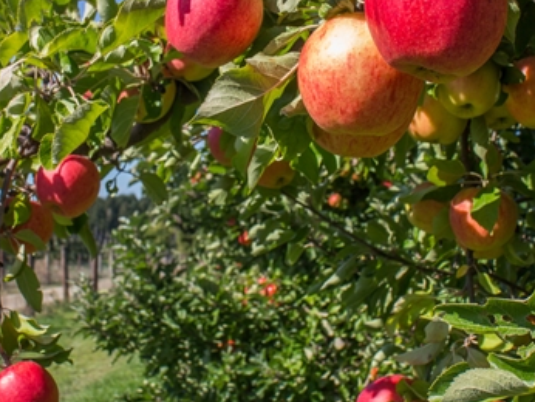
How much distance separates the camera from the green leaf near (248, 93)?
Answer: 59.7 cm
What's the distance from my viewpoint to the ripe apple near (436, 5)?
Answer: 52.9 cm
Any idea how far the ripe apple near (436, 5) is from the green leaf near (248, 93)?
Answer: 12.5 cm
